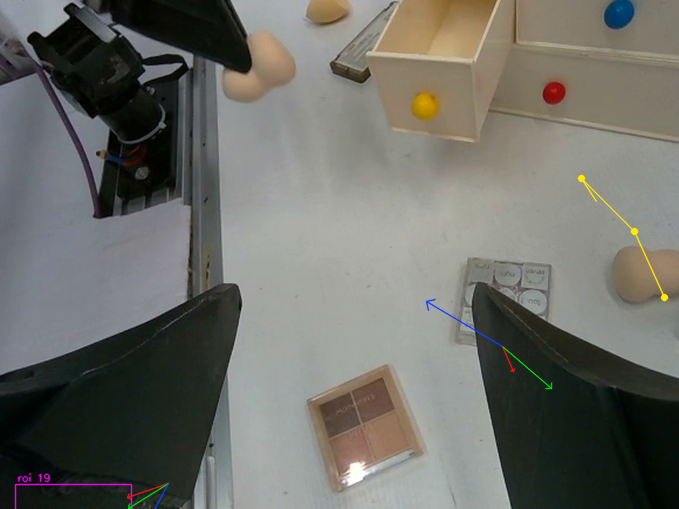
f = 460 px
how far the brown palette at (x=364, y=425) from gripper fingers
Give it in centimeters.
21.4
